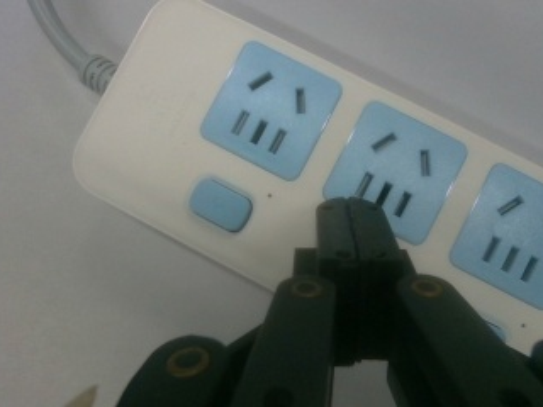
Operator: Printing this photo line by line beginning at the top, would the blue button located at <219, 204> start printing later than the power strip?
Robot: yes
Operator: Suppose the photo is turned upside down. Does the blue button located at <219, 204> end up nearer the top than the power strip?
Robot: yes
